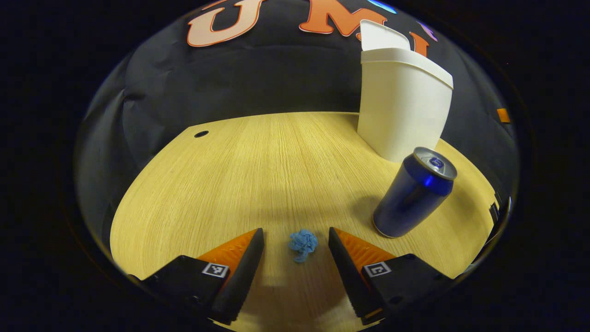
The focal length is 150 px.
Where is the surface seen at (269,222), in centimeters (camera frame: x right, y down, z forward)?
(-3.1, 7.5, 17.0)

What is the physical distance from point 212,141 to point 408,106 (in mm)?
480

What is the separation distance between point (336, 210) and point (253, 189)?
12.6 cm

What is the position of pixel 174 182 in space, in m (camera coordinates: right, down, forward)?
(-0.246, 0.031, 0.226)

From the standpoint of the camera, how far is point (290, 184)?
22.4 centimetres

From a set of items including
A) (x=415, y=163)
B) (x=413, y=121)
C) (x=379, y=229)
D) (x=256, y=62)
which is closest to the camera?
(x=415, y=163)

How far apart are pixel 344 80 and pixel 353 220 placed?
547 millimetres

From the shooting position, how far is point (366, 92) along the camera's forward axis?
291 mm

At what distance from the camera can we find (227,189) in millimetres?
217

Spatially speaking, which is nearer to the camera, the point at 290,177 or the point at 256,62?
the point at 290,177

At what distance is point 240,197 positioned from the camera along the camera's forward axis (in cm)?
20.4

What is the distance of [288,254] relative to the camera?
0.135m

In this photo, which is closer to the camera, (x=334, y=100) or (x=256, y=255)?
(x=256, y=255)

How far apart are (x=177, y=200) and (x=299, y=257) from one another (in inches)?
8.72

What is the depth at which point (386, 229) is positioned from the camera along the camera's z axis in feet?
0.443

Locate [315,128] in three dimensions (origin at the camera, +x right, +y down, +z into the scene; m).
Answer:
(0.059, -0.131, 0.403)

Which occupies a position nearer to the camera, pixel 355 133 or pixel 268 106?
pixel 355 133

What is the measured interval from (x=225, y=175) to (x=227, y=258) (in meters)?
0.190

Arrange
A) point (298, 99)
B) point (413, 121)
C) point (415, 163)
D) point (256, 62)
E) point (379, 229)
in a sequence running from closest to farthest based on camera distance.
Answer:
point (415, 163)
point (379, 229)
point (413, 121)
point (256, 62)
point (298, 99)

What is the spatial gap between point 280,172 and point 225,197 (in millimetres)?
102

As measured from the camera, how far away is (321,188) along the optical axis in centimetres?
21.6

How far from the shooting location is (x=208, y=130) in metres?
0.444

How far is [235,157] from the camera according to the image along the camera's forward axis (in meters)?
0.292
